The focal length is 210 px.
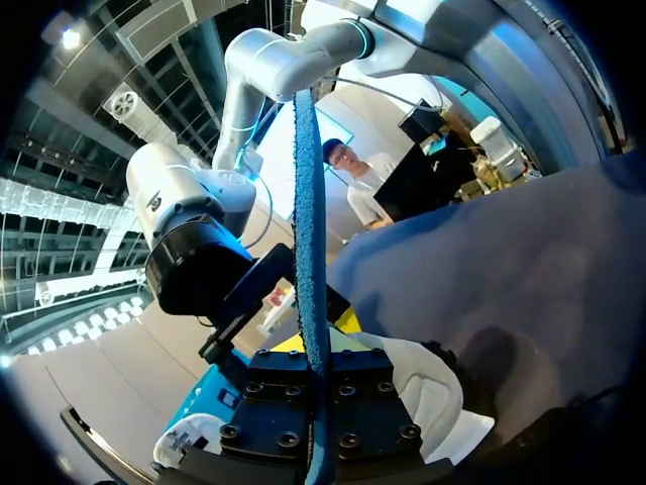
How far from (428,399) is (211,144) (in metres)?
6.787

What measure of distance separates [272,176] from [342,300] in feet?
6.329

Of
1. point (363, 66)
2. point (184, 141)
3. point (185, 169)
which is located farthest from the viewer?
point (184, 141)

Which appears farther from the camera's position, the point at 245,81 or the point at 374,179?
the point at 374,179

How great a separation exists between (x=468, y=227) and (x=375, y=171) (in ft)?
3.889

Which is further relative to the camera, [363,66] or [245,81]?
[363,66]

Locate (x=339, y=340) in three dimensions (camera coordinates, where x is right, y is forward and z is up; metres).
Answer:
(0.009, 0.097, -0.045)

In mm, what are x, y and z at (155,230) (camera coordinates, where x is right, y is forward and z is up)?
(-156, 157, 15)

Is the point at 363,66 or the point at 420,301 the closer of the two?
the point at 420,301

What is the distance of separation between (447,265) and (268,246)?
7.119 feet

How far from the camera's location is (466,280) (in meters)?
0.213

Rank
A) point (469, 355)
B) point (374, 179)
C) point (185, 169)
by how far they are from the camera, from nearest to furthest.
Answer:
point (469, 355) → point (185, 169) → point (374, 179)

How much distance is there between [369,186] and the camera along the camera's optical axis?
1378 mm

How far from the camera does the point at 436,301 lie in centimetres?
23.9

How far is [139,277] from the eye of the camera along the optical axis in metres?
5.225

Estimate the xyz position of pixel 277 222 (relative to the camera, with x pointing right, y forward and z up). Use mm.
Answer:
(-488, 2299, 268)

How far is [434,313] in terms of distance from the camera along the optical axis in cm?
22.6

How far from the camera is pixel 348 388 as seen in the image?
64 mm

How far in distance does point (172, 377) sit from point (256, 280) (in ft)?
8.122

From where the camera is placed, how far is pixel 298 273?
0.069 m

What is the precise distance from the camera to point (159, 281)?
98 mm

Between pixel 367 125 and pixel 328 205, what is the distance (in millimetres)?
1102

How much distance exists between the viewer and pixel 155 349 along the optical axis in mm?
1605
